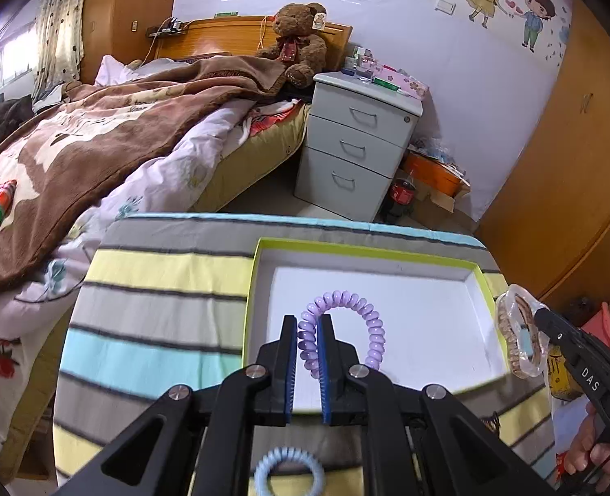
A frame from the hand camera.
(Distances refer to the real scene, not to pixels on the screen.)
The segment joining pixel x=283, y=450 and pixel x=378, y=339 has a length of eleven centimetres.
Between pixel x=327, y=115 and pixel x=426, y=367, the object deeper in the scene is pixel x=327, y=115.
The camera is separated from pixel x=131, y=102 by seventy centimetres.
